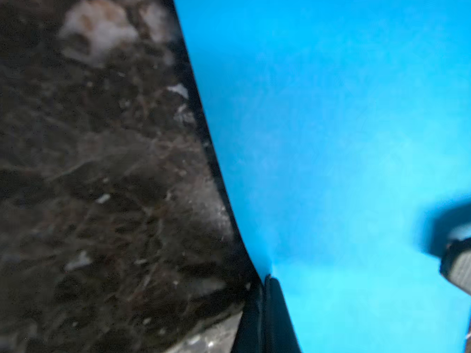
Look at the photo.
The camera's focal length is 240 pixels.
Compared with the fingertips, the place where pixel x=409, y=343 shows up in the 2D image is lower.
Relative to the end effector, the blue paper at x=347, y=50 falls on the right.
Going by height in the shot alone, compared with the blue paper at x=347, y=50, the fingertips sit lower.
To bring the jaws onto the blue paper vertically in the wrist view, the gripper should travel 3.3 inches up.
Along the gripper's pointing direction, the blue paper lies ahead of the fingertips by 0.3 inches.
